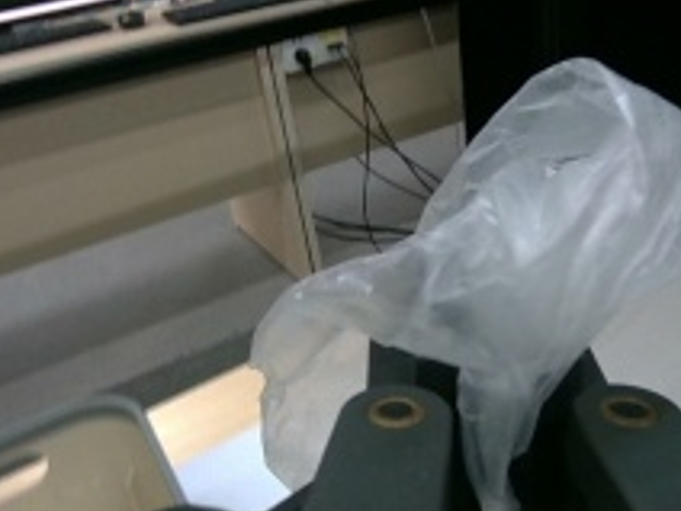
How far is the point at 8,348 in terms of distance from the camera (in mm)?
1999

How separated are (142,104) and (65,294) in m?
0.872

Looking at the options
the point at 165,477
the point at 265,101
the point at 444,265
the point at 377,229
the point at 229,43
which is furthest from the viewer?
the point at 377,229

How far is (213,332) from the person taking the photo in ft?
6.240

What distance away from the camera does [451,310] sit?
8.7 centimetres

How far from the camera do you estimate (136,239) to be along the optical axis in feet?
8.271

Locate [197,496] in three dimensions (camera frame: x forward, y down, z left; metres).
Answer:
(0.446, 0.150, 0.088)

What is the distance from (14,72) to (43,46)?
2.075 ft

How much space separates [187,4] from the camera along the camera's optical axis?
1760 mm

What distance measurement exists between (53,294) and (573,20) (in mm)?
1716

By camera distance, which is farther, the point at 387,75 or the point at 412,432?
the point at 387,75

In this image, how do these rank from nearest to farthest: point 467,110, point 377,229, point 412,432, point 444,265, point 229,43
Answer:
1. point 412,432
2. point 444,265
3. point 229,43
4. point 467,110
5. point 377,229

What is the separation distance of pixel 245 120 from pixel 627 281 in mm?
1699

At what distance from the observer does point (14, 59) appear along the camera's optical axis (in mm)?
1508

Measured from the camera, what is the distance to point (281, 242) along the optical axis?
209.5 cm

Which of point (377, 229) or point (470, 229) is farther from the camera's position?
point (377, 229)

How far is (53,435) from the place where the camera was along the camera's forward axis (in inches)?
15.55

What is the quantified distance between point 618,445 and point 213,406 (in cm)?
50.9

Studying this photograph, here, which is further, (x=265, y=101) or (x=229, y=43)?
(x=265, y=101)

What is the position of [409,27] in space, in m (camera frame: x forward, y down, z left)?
(1.810, -0.597, -0.184)

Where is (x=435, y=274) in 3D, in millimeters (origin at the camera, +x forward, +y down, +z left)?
(91, 3, -13)

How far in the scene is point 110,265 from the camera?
236.4 cm

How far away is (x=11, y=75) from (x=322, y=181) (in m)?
1.181
